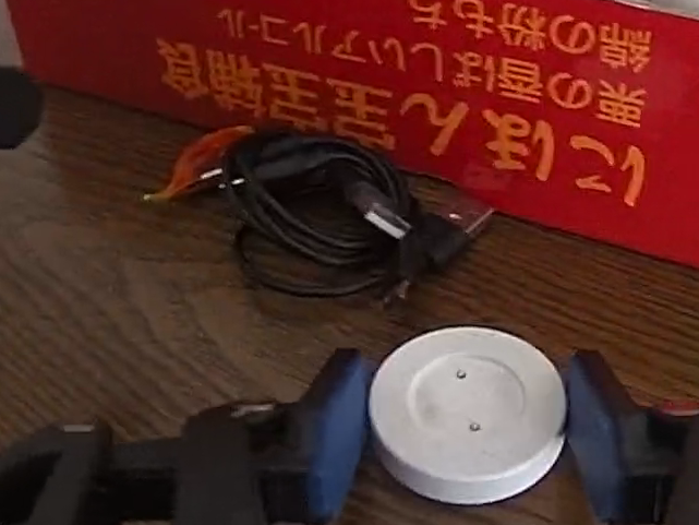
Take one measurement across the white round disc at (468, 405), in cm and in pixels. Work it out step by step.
Physical size ~ 3.4 cm
Opposite edges: (465, 327), (472, 506)
Size in the image = sqrt((472 - 465)**2 + (506 - 327)**2) = 179 px
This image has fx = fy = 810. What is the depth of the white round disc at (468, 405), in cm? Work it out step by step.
Depth = focal length * physical size / size in the image = 810 * 3.4 / 179 = 15.4 cm
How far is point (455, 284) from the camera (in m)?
0.199
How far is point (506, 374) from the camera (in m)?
0.147
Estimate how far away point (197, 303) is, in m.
0.192
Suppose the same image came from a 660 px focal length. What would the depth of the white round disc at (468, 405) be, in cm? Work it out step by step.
Depth = focal length * physical size / size in the image = 660 * 3.4 / 179 = 12.5 cm
